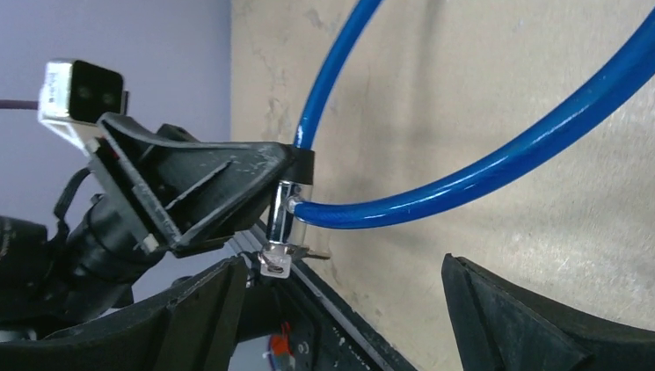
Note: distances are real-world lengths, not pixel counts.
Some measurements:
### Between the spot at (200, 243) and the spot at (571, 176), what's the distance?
21.0 cm

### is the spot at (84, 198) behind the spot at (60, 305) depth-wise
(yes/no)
Yes

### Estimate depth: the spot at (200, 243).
24.3 cm

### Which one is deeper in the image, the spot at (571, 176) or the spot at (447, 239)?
The spot at (447, 239)

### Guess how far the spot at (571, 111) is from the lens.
11.1 cm

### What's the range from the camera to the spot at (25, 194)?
57.7 cm

